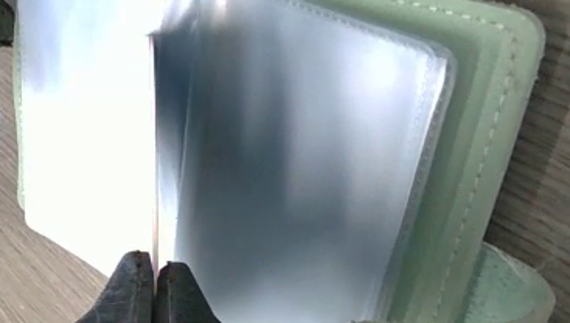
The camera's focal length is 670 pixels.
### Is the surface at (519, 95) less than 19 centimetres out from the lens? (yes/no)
Yes.

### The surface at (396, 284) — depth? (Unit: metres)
0.131 metres.

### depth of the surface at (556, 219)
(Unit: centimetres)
12.2 centimetres.

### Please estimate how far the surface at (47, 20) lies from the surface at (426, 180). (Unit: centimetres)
11.8 centimetres.

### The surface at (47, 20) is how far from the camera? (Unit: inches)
7.2 inches.

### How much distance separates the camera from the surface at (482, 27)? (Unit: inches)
4.6 inches.

